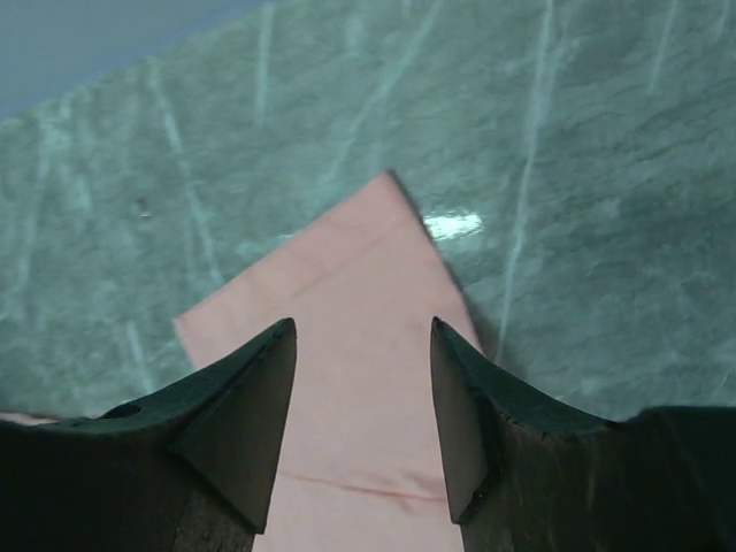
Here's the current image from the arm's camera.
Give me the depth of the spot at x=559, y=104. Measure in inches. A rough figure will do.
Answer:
7 inches or so.
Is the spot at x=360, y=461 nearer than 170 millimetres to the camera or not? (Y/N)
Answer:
N
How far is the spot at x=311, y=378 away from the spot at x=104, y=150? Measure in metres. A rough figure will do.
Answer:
About 0.21 metres apart.
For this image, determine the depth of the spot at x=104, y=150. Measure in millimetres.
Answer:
It's roughly 308 millimetres from the lens.
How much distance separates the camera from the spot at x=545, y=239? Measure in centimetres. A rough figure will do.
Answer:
About 20 centimetres from the camera.
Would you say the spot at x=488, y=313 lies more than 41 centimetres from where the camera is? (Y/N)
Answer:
N
